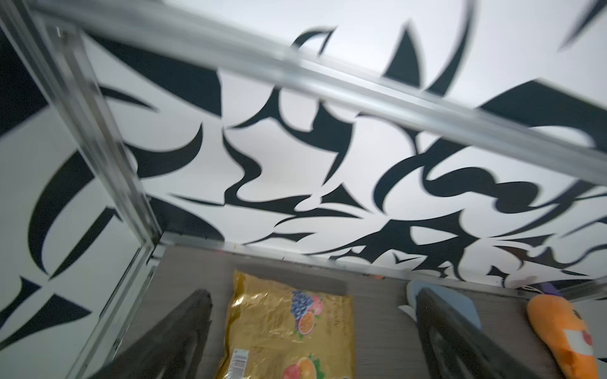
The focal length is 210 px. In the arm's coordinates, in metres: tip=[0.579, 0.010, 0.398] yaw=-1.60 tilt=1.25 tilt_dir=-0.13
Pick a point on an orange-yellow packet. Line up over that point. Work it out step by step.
Orange-yellow packet: pixel (289, 328)
Going straight down, the gripper lands at: (248, 371)
Offset right in the picture ≈ 0.059 m
Offset up in the picture ≈ 0.056 m
Picture right, in the arm's axes = (cos(yaw), sin(yaw)) = (cos(-1.60), sin(-1.60)) = (-0.029, -1.000)
Picture up, in the arm's axes = (-sin(yaw), cos(yaw)) = (1.000, -0.029)
Move = offset right × picture right + offset up × picture up = 0.059 × (-0.029, -1.000) + 0.056 × (1.000, -0.029) = (0.054, -0.061) m
New position = tip + move = (0.579, 0.010) + (0.054, -0.061) = (0.633, -0.051) m
Length of the move = √(0.054² + (-0.061)²) = 0.081 m
Already lined up (within 0.02 m)? 0.081 ≥ 0.02, so no
